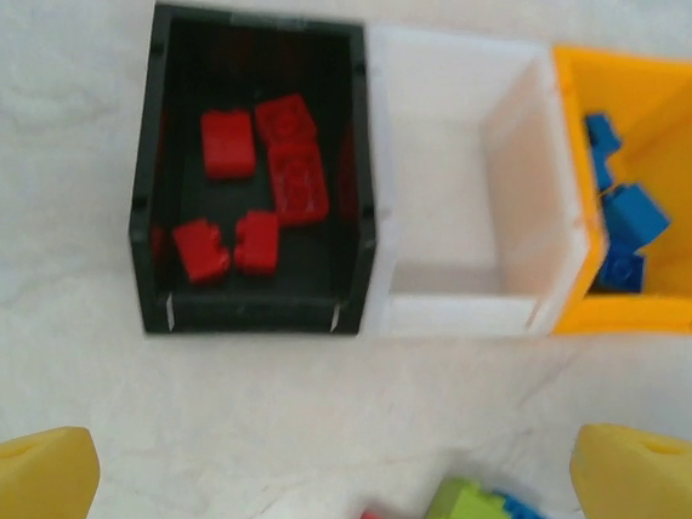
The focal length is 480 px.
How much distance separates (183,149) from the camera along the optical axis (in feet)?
1.027

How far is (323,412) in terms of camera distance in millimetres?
289

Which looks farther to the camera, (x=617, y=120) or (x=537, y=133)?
(x=617, y=120)

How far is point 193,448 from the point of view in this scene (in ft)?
0.878

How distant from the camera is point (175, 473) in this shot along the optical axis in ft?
0.859

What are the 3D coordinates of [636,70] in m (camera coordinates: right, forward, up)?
(0.194, 0.326, 0.126)

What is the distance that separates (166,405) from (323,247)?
0.137 metres

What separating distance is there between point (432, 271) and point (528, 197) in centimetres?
7.8

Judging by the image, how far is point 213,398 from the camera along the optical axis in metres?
0.278

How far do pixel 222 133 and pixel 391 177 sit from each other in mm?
125

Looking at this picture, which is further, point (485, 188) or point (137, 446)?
point (485, 188)

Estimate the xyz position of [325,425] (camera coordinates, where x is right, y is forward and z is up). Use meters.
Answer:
(-0.012, 0.287, -0.101)

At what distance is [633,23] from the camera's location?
0.451 meters

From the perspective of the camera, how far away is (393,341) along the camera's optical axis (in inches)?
12.25

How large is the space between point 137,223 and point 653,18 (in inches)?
19.63

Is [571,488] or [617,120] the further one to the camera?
[617,120]

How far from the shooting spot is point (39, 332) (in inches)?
10.62

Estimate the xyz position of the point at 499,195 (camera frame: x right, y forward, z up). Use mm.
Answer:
(111, 351, 46)

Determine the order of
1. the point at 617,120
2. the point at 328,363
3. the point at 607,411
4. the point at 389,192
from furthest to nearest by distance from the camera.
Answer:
the point at 617,120 > the point at 607,411 > the point at 328,363 > the point at 389,192

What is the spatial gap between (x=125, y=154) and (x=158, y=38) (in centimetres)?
8.9

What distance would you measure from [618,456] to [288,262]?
0.809 feet

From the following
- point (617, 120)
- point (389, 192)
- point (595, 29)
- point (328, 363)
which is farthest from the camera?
point (595, 29)

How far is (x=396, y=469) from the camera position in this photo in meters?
0.287
